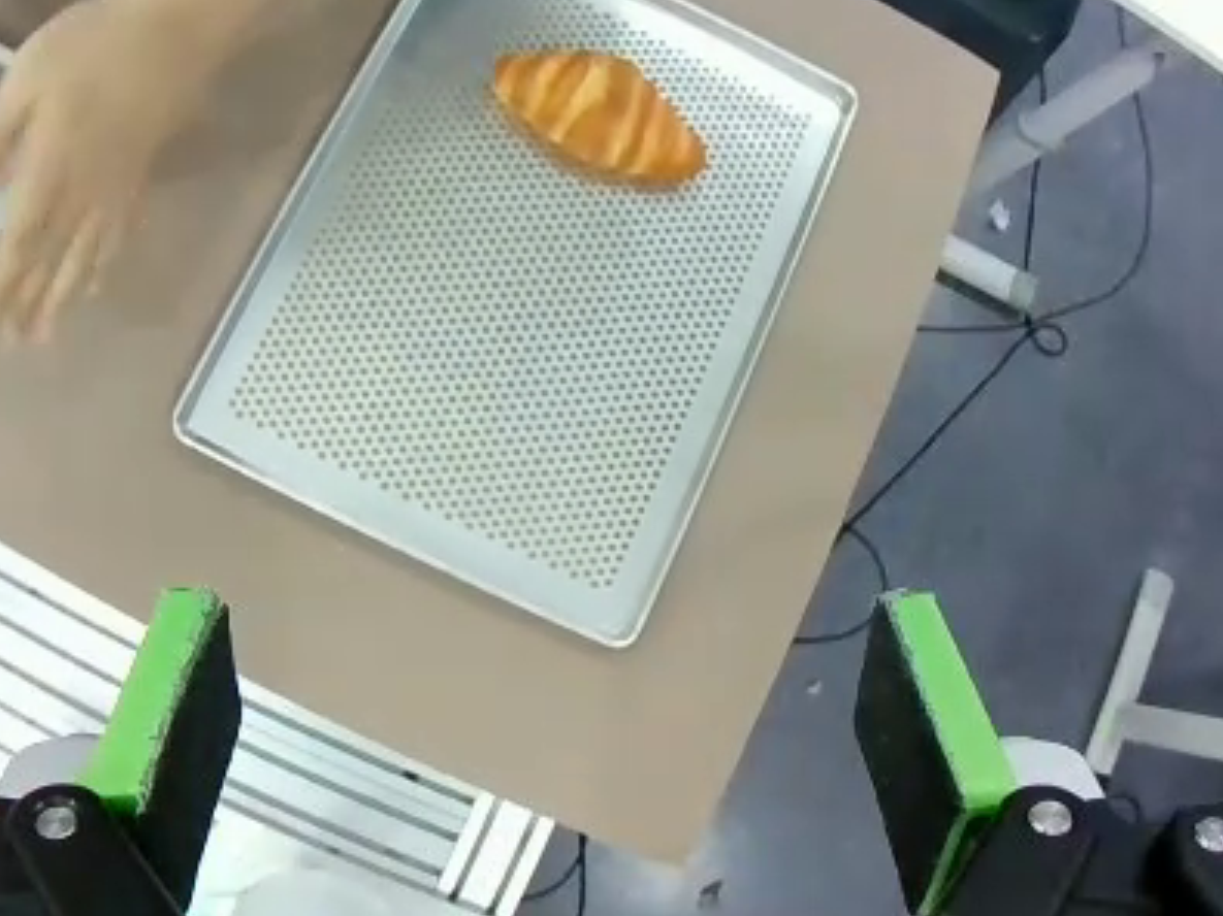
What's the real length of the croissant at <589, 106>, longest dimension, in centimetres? around 13.2 cm
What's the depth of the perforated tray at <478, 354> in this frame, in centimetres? around 68.5 cm
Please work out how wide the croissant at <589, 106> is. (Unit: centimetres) around 6.9 cm
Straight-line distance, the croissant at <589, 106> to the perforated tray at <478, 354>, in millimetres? around 165 mm
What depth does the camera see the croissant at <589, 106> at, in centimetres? around 67.6 cm
